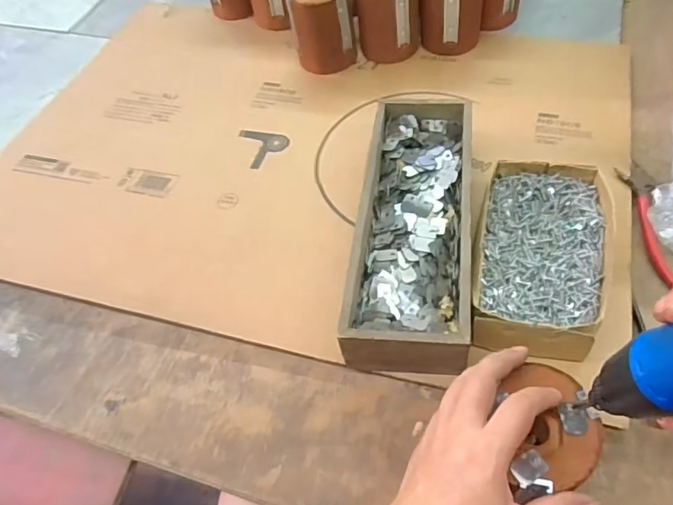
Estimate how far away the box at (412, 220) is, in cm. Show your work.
Edges: (405, 99), (404, 372)
Physical span ≈ 25.4 cm
Apparent span = √((405 - 404)² + (372 - 99)²) = 273 px
Focal length ≈ 510 px
Distance from the camera = focal length · physical span / apparent span = 510 · 25.4 / 273 = 47.5 cm
